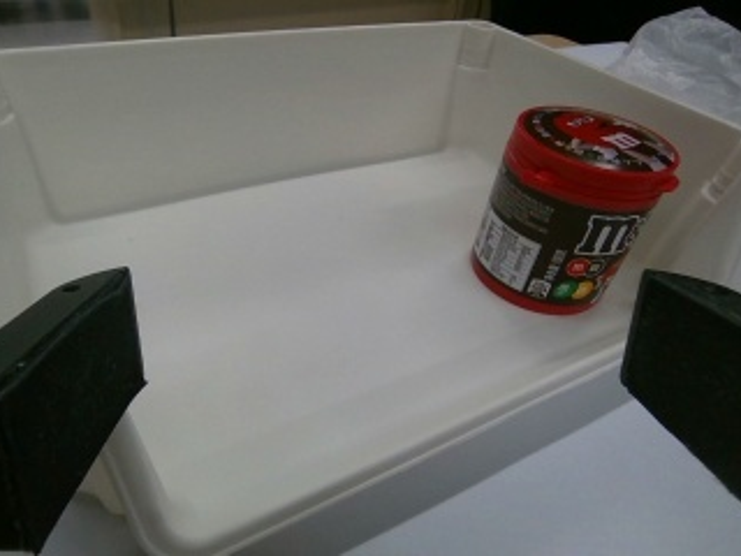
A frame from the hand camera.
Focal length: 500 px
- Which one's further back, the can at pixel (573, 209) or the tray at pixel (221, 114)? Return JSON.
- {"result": "tray"}
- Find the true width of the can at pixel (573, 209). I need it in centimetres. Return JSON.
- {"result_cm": 5.9}
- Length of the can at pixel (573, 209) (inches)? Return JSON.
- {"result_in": 3.5}
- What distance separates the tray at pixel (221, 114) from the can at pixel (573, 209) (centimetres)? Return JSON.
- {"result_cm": 18.0}
